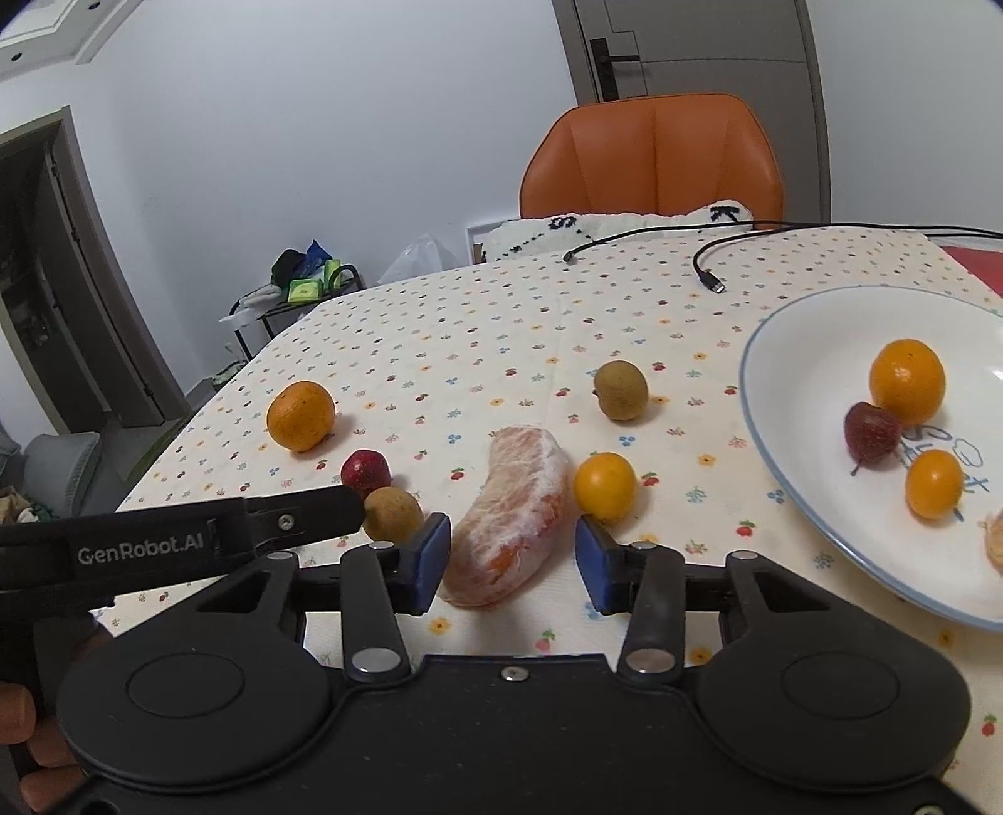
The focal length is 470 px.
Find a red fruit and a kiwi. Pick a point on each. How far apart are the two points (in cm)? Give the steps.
Red fruit: at (367, 471), depth: about 20.6 cm
Kiwi: at (621, 386), depth: about 20.9 cm
Gap in the image plane: about 12.2 cm
Depth gap = 20.9 - 20.6 = 0.3 cm
Distance = sqrt(gap in the image plane^2 + depth gap^2) = sqrt(12.2^2 + 0.3^2) = 12.2 cm
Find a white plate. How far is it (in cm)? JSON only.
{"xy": [806, 363], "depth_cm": 18.5}
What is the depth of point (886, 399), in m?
0.15
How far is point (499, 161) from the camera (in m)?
1.49
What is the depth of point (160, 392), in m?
2.17
